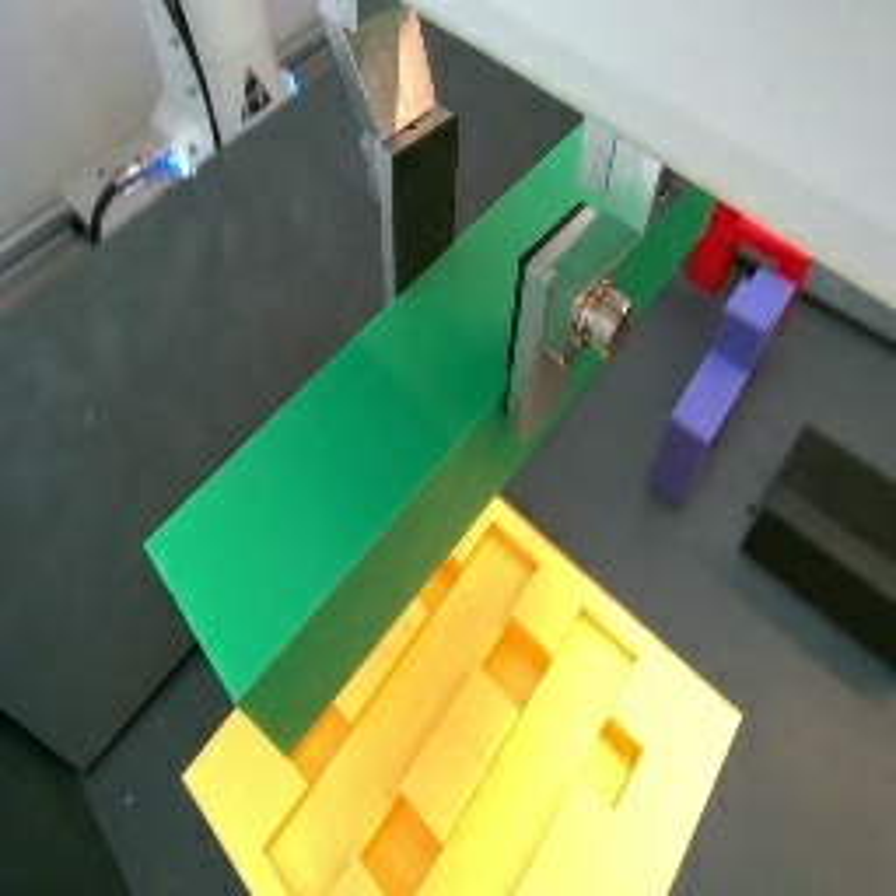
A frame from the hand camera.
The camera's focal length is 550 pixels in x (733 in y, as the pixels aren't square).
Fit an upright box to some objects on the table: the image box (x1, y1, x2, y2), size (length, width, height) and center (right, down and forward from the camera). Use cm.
1. purple plastic block: [651, 354, 749, 504]; [6.7, 3.1, 6.7]; [19.1, -0.7, 42.6] cm

